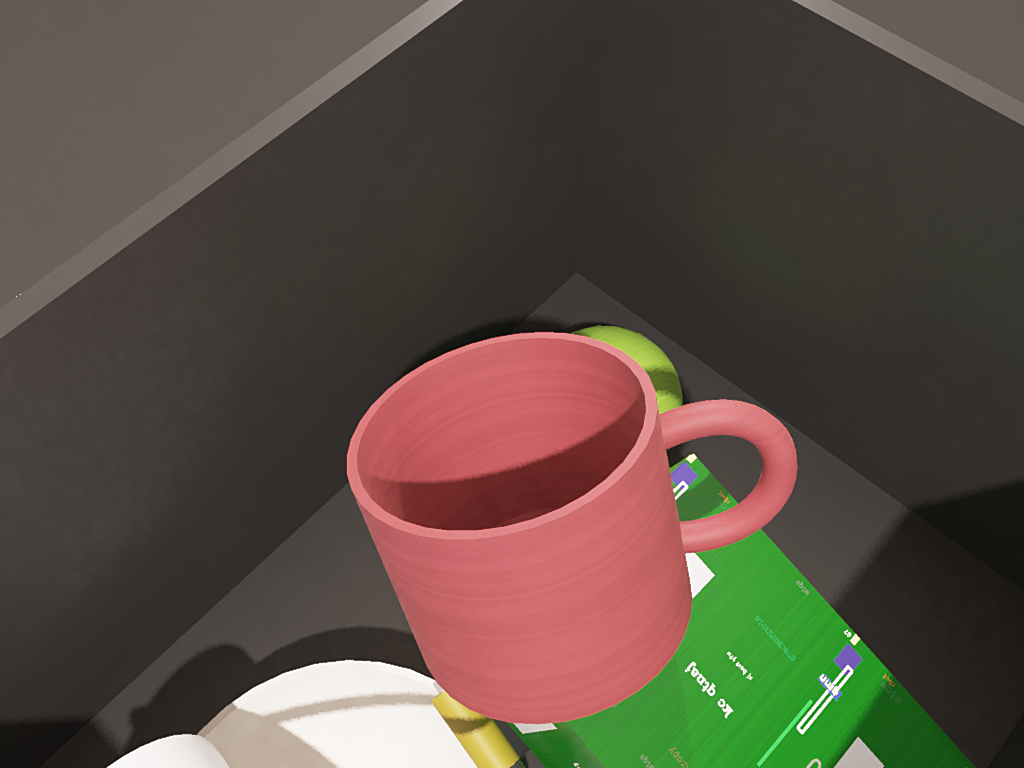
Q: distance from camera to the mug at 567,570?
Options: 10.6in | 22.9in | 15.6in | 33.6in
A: 10.6in
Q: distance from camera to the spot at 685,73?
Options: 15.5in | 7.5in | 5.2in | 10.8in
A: 15.5in
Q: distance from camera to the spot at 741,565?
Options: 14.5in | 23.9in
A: 14.5in
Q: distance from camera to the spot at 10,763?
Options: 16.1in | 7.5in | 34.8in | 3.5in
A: 16.1in
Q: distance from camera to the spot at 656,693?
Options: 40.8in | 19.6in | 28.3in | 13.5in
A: 13.5in
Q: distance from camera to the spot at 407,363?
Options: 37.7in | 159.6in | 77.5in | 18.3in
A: 18.3in
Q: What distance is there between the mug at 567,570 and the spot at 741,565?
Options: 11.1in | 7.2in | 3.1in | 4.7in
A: 4.7in
